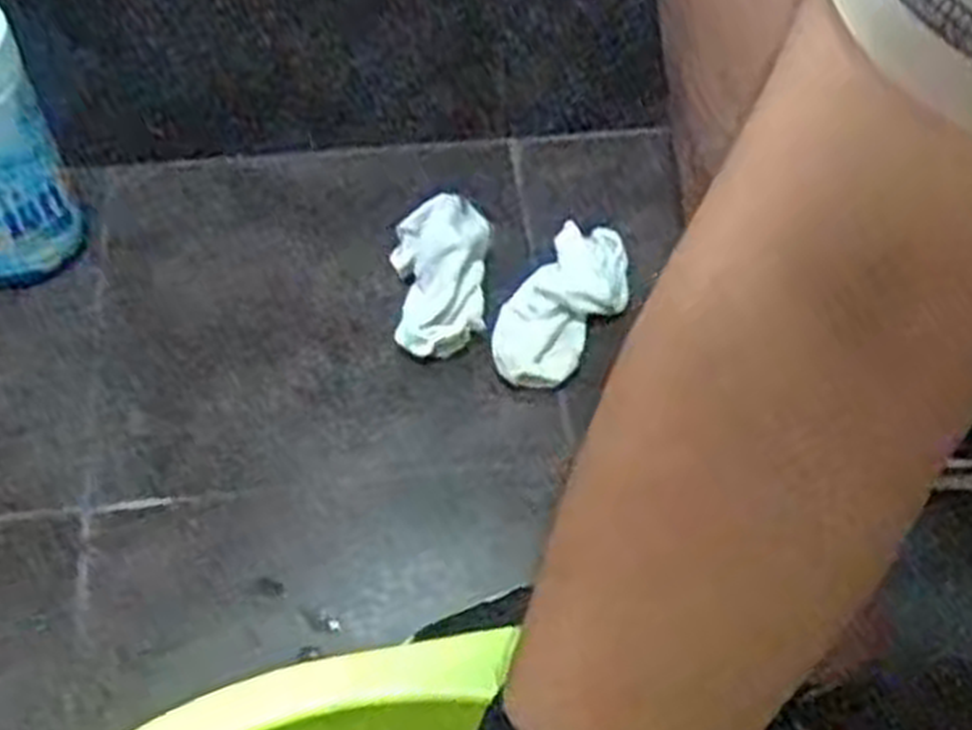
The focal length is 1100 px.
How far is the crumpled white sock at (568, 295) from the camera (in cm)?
75.0
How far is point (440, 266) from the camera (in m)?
0.703
